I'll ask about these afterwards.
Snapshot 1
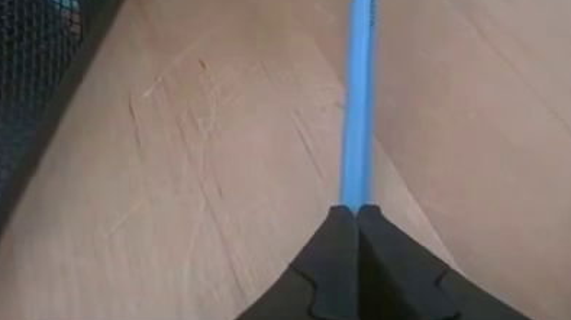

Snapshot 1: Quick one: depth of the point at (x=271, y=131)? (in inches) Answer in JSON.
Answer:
{"value_in": 4.8}
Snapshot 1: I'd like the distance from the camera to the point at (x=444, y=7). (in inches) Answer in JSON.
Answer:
{"value_in": 5.3}
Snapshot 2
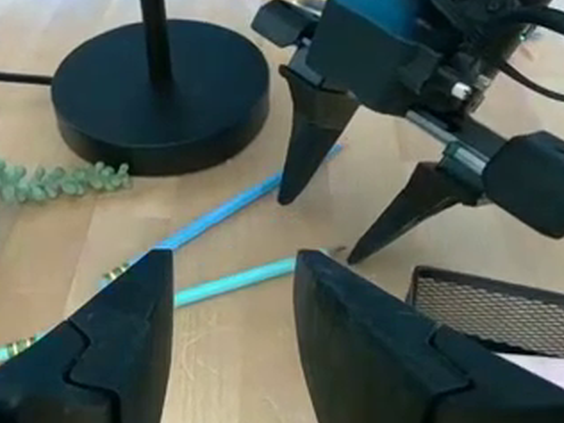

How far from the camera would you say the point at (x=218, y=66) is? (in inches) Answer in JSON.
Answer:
{"value_in": 15.7}
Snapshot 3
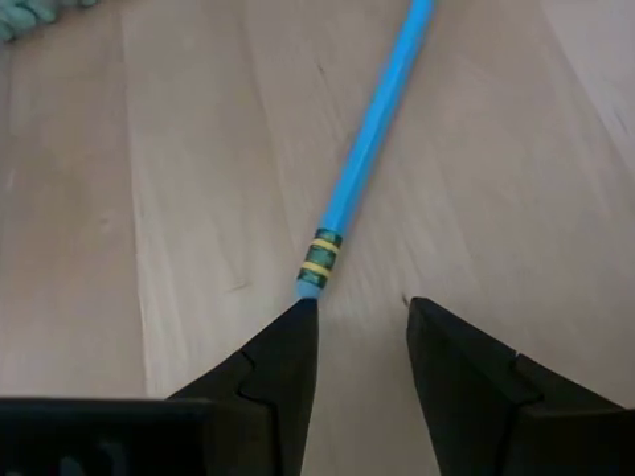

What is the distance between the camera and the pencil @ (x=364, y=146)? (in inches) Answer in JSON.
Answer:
{"value_in": 4.9}
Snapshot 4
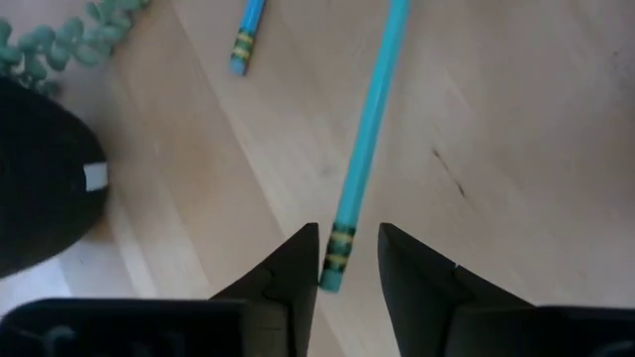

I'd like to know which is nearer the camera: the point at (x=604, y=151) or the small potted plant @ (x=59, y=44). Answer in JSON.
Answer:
{"value": "point at (x=604, y=151)"}
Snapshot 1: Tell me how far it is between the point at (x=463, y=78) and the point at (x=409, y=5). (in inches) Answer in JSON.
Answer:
{"value_in": 1.2}
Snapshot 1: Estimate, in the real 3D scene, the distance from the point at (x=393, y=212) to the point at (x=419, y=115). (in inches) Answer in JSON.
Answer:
{"value_in": 1.1}
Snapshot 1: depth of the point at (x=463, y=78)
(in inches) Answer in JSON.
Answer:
{"value_in": 4.8}
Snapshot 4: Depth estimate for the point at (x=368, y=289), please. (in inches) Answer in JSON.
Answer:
{"value_in": 5.2}
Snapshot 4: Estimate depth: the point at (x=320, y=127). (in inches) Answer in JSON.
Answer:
{"value_in": 5.5}
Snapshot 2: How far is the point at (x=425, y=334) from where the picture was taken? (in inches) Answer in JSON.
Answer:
{"value_in": 3.1}
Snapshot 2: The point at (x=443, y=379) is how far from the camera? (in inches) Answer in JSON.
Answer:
{"value_in": 2.6}
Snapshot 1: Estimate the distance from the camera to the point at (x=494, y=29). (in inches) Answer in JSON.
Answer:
{"value_in": 5.1}
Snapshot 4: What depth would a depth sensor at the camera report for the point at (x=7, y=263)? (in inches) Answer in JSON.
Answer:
{"value_in": 5.4}
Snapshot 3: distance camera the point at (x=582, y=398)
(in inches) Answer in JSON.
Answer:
{"value_in": 2.3}
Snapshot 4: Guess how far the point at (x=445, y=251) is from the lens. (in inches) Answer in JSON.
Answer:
{"value_in": 4.9}
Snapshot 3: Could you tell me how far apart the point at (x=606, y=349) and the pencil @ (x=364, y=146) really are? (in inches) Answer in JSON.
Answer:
{"value_in": 3.2}
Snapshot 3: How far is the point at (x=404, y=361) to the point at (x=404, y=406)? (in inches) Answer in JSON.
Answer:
{"value_in": 0.4}
